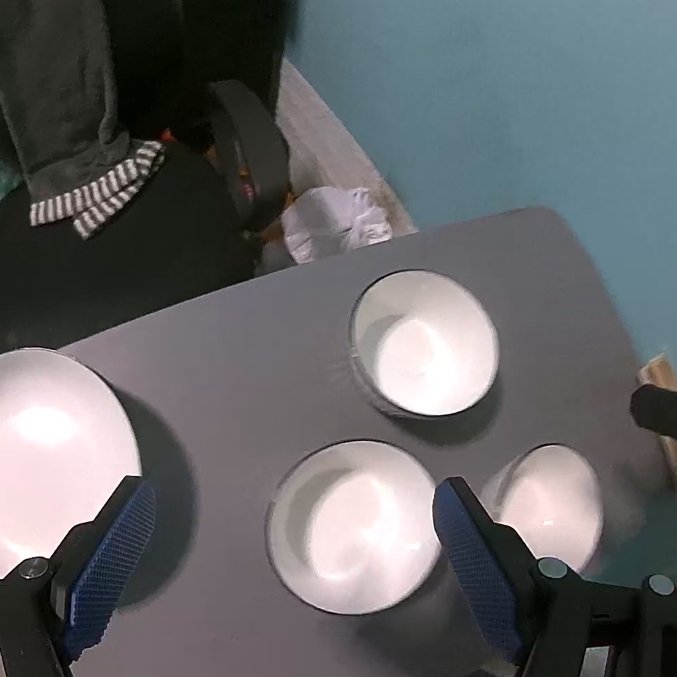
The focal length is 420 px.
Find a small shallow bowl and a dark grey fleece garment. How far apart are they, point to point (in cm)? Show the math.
Small shallow bowl: pixel (422, 336), depth ≈ 33.2 cm
Dark grey fleece garment: pixel (39, 47), depth ≈ 40.8 cm
Difference across the image ≈ 66.2 cm
Depth difference = 40.8 - 33.2 = 7.6 cm
Straight-line distance = sqrt(difference across the image^2 + depth difference^2) = sqrt(66.2^2 + 7.6^2) = 66.6 cm
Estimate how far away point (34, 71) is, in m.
0.436
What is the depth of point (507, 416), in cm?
32.7
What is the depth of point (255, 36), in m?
0.765
